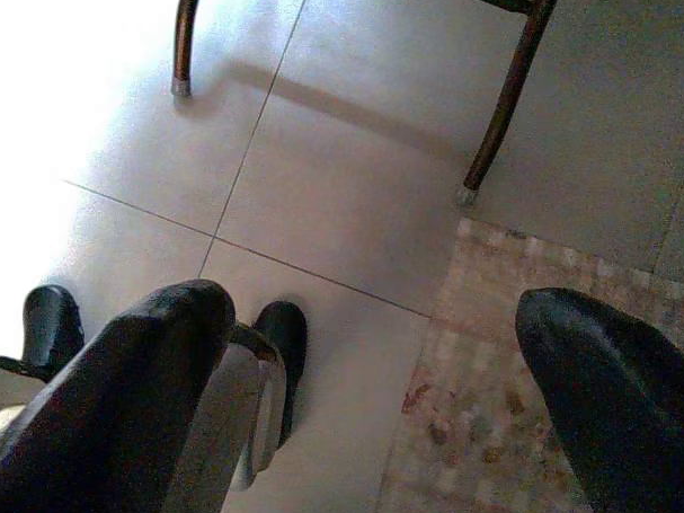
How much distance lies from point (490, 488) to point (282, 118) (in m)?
0.575

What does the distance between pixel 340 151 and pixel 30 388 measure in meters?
0.477

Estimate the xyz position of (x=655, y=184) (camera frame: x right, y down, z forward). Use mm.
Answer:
(442, -102, 636)

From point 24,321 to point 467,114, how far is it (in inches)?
26.08

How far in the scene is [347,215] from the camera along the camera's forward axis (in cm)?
62.1

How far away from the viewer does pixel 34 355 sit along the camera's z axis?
57.4 centimetres

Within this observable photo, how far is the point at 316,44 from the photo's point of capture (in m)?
0.621

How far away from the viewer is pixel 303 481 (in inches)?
24.04

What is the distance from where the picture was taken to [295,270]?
619 mm

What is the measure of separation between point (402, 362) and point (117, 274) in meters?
0.409

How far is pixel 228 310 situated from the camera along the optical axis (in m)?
0.102

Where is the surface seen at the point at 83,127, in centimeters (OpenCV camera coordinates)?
(-35.9, -17.8, 61.9)

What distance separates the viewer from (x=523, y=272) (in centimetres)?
62.9

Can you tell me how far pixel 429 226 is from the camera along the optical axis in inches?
24.66

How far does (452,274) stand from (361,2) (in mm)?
398

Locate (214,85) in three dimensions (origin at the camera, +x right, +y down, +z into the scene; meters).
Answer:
(-0.177, -0.237, 0.620)

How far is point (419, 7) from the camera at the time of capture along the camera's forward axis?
0.621 metres

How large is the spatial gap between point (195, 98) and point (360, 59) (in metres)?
0.234
